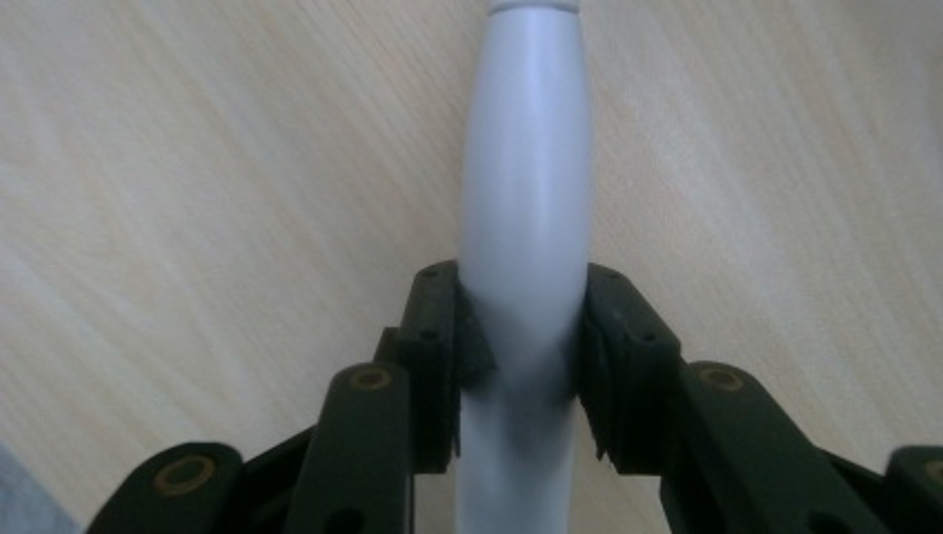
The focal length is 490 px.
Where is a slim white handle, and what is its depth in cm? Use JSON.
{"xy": [525, 183], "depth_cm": 8.5}
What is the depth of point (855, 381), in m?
0.14
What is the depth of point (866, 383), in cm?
13.5
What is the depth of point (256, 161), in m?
0.12
